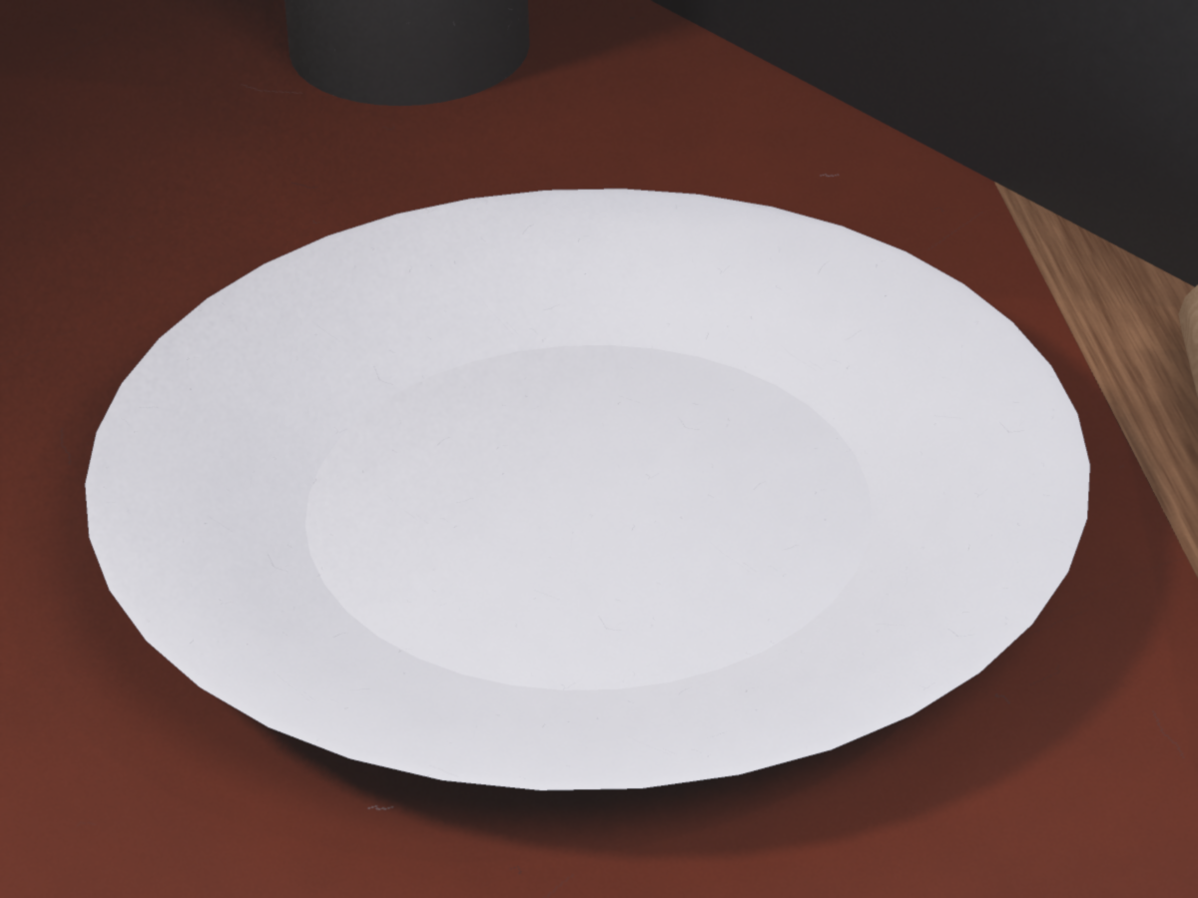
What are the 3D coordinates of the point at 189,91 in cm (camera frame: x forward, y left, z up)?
(90.8, 12.7, 11.1)

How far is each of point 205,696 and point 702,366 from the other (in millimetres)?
173

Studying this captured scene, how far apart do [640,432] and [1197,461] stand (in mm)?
142

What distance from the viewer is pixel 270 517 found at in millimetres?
722

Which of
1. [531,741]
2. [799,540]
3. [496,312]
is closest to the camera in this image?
[531,741]

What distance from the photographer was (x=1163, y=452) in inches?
29.46

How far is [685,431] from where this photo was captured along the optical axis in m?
0.753

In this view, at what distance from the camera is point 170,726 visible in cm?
67.1

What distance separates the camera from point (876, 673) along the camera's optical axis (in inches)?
25.94

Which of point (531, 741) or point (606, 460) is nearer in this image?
point (531, 741)

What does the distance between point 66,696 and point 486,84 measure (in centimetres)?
29.6

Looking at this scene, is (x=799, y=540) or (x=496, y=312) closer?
(x=799, y=540)

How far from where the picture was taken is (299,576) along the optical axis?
27.75 inches

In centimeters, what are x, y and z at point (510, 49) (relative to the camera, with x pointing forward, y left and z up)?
(90.8, 2.7, 12.4)

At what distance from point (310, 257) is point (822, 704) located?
0.219 meters

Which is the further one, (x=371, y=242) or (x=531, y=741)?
(x=371, y=242)

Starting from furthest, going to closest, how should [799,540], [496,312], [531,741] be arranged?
[496,312]
[799,540]
[531,741]

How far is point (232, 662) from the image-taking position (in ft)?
2.169

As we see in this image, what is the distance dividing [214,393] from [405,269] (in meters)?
0.073

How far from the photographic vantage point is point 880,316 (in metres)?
0.774

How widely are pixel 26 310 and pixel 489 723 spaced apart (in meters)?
0.229

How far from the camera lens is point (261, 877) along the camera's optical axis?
2.070 feet

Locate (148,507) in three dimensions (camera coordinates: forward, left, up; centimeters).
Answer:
(70.9, 10.9, -1.4)
